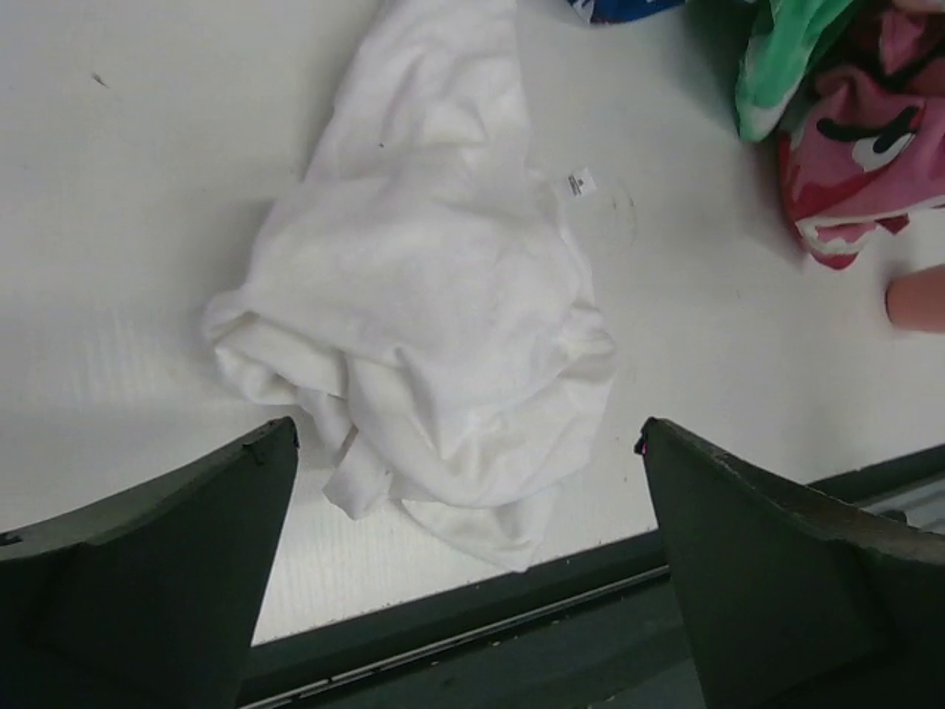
[request] gripper to the cloth at (428,310): go left or go right? Answer in a sentence.
[reply] With respect to the fingers, the cloth at (428,310) is located on the left.
[request] Along the direction of approach, how far does the cloth at (428,310) lie ahead of the tips (cm)? Answer in a sentence.
[reply] Along the gripper's pointing direction, the cloth at (428,310) lies ahead of the fingertips by 7.7 centimeters.
